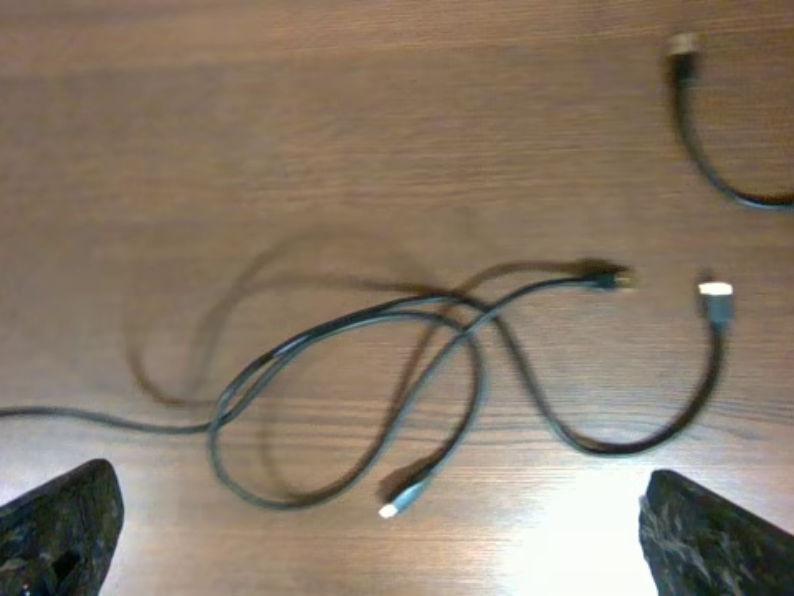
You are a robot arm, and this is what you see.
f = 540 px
- the small plug at column 715, row 290 ahead of fingertips along the gripper's pointing direction: 26 centimetres
- end effector lateral offset to the small plug at column 715, row 290: Right by 22 centimetres
